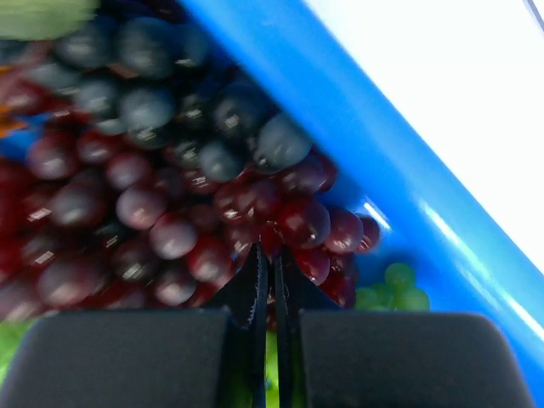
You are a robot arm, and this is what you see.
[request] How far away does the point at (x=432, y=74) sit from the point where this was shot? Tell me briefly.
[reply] Somewhere near 17.4 cm.
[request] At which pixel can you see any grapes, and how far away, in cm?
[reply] (x=154, y=213), 14.9 cm
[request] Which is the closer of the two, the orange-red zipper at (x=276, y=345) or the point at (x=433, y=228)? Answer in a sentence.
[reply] No orange-red zipper in view, so I can't say.
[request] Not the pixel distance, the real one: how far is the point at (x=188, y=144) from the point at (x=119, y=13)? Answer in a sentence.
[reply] My estimate is 5.0 cm.
